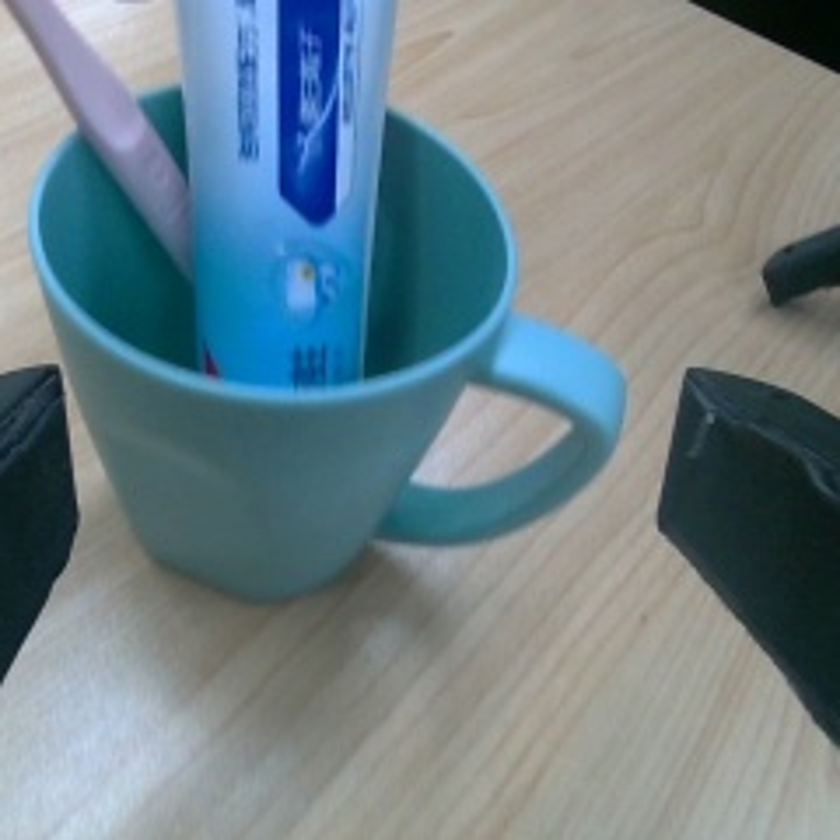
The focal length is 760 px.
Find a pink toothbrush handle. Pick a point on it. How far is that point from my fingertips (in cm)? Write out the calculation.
Where the fingertips would meet: pixel (355, 387), depth ≈ 10.8 cm
Pink toothbrush handle: pixel (106, 120), depth ≈ 14.0 cm
Forward = object depth - fingertip depth = 14.0 - 10.8 = 3.2 cm
Right of the fingertips ≈ -4.5 cm
Down from the fingertips ≈ -5.1 cm
Distance = √(forward² + right² + down²) = √(3.2² + (-4.5)² + (-5.1)²) = 7.5 cm
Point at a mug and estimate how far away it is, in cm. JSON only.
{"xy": [281, 411], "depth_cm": 11.5}
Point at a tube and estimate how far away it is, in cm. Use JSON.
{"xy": [288, 173], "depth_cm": 13.0}
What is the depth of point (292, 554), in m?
0.172
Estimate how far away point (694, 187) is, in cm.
33.3
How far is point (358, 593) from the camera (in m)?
0.205
